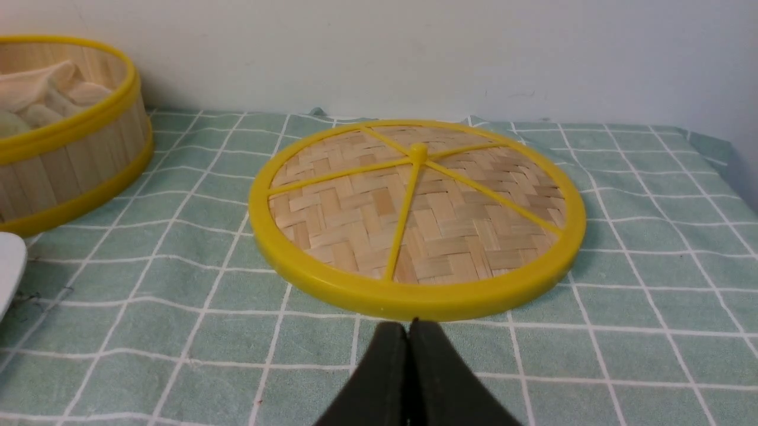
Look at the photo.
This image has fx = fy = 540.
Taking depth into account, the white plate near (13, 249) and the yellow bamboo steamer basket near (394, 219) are 24.0 cm apart.
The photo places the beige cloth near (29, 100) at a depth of 48.3 cm.
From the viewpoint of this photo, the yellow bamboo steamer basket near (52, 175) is 38.3 cm away.
